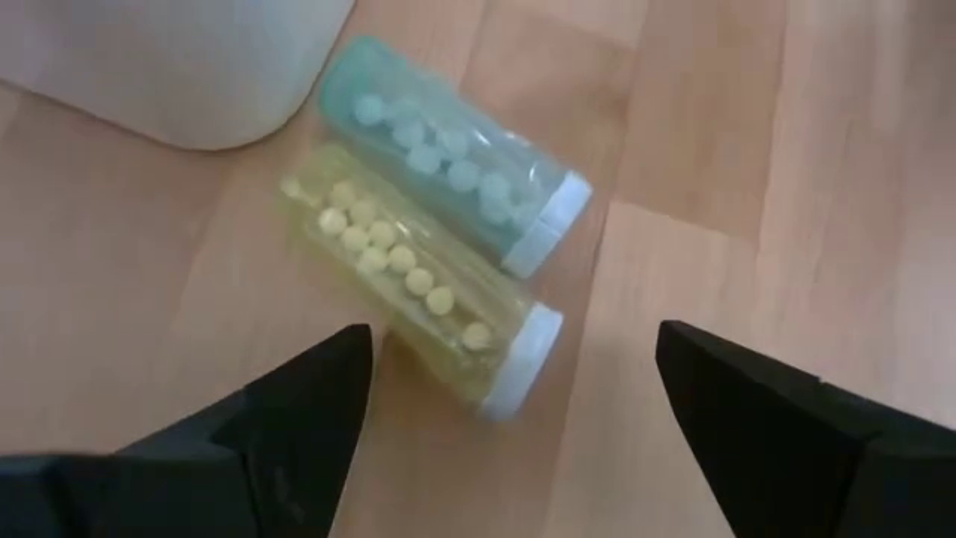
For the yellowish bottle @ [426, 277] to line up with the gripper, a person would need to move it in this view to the right.
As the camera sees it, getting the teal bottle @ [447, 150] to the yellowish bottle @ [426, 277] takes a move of 4 mm left, 29 mm down and 8 mm back.
